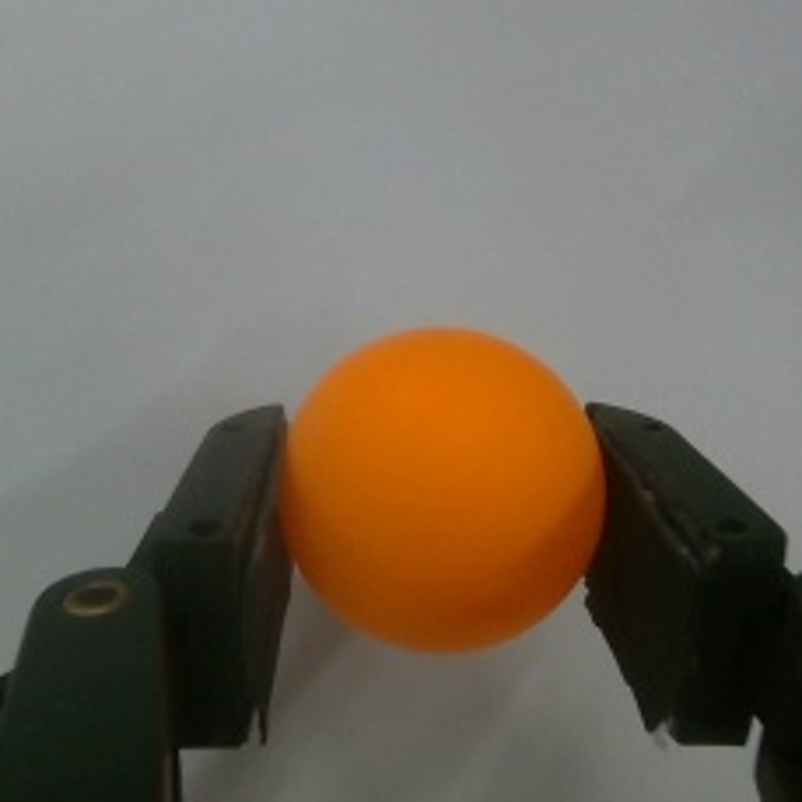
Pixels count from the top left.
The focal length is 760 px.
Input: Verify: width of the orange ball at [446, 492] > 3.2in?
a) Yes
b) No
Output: b
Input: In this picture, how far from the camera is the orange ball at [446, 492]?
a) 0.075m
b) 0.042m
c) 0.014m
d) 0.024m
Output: a
